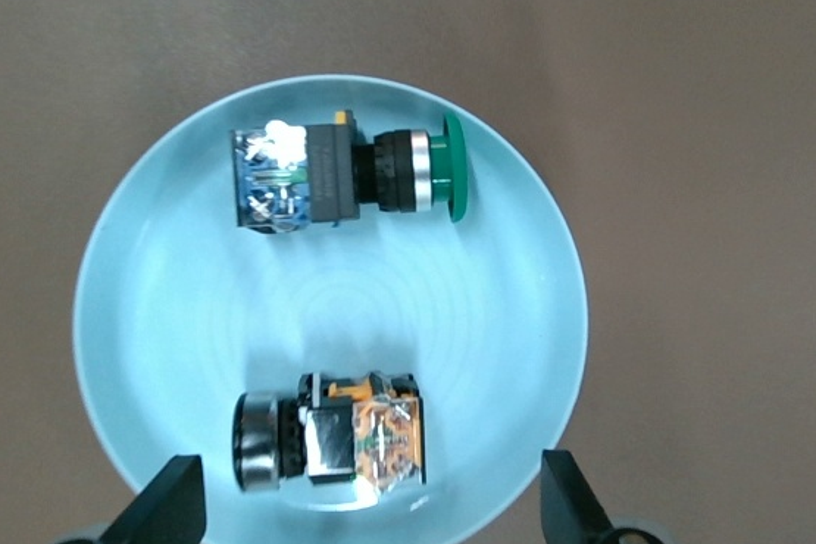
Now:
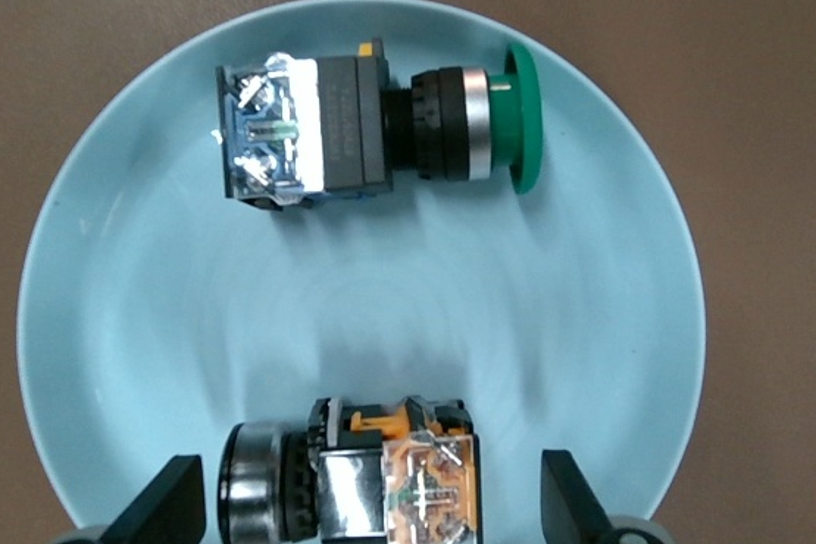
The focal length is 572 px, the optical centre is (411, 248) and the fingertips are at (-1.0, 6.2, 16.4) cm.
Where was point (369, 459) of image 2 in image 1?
[343, 415]
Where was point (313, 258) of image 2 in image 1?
[299, 268]
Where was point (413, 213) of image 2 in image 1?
[375, 234]
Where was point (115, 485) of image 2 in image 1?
[146, 439]
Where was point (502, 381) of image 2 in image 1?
[442, 358]
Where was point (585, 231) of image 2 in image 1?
[505, 247]
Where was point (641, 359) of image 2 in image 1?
[546, 341]
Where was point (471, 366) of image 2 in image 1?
[418, 348]
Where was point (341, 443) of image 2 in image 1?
[322, 405]
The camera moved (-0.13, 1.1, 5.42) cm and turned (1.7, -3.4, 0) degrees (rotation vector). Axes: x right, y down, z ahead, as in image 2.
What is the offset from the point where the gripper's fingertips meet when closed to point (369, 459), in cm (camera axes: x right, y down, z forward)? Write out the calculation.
In image 1: (343, 415)
Lens distortion: small
Without the rotation = (343, 415) rotated by (-1.7, 3.4, 0) degrees = (377, 433)
Shift in y = 433 - 459 = -26 px
Pixels from centre = 433 - 248 = 185 px
Depth = (focal length · move down - pixels from centre · move ahead) / shift = (572 · 1.1 - 185 · 5.42) / (-26) = (629.2 - 1002.7) / (-26) = -373.5 / (-26) = 14.4 cm
Right of the camera = (x - centre x) · depth / focal length = (369 - 411) · 14.4 / 572 = -1.1 cm
Down from the camera = (y - centre y) · depth / focal length = (459 - 248) · 14.4 / 572 = 5.3 cm
From the fingertips = (right, down, depth) - fingertips = (-1.1, 5.3, 14.4) - (-1.0, 6.2, 16.4) = (-0.1, -0.9, -2.0) cm
Would closing now pinch that exact spot? maybe
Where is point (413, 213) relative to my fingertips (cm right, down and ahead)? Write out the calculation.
In image 1: (375, 234)
Lens distortion: small
Without the rotation = (375, 234) rotated by (-1.7, 3.4, 0) degrees = (409, 251)
Shift in y = 251 - 213 = 38 px
Pixels from centre = 251 - 248 = 3 px
Depth = (focal length · move down - pixels from centre · move ahead) / shift = (572 · 1.1 - 3 · 5.42) / 38 = (629.2 - 16.26) / 38 = 612.94 / 38 = 16.1 cm
Right of the camera = (x - centre x) · depth / focal length = (413 - 411) · 16.1 / 572 = 0.1 cm
Down from the camera = (y - centre y) · depth / focal length = (213 - 248) · 16.1 / 572 = -1.0 cm
From the fingertips = (right, down, depth) - fingertips = (0.1, -1.0, 16.1) - (-1.0, 6.2, 16.4) = (1.1, -7.2, -0.3) cm
Would closing now pinch that exact spot? no
